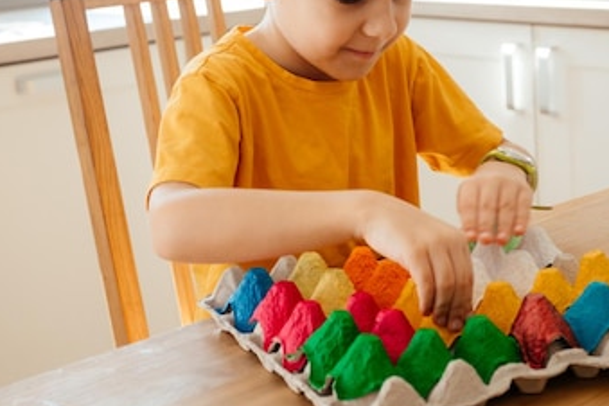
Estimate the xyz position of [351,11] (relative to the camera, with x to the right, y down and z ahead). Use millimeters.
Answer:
(41, -170, 1024)

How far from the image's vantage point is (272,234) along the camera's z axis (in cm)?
90

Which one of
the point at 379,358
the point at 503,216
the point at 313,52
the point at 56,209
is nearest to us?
the point at 379,358

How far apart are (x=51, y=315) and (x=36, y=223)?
0.17 metres

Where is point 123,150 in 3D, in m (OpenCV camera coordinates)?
(-0.33, -0.10, 2.14)

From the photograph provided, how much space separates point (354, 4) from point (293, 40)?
0.09 metres

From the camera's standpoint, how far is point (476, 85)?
7.70 ft

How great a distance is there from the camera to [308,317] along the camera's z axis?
0.75 m

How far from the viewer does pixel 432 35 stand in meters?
2.42

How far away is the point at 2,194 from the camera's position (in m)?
2.01

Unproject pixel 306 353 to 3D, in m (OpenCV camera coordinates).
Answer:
(0.00, 0.09, 0.72)

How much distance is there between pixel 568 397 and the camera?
70 cm

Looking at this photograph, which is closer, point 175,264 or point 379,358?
point 379,358

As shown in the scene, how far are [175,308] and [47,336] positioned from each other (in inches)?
10.6

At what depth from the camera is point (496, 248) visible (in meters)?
0.88

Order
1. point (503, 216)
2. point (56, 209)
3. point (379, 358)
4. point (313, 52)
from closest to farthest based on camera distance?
point (379, 358)
point (503, 216)
point (313, 52)
point (56, 209)

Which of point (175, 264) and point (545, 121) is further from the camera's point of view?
point (545, 121)

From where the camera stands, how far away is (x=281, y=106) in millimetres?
1178

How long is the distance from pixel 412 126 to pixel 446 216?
1.25m

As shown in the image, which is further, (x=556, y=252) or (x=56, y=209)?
(x=56, y=209)

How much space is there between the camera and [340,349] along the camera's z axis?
28.0 inches

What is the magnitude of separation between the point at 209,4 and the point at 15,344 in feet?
3.11

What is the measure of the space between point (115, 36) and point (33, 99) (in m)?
0.18
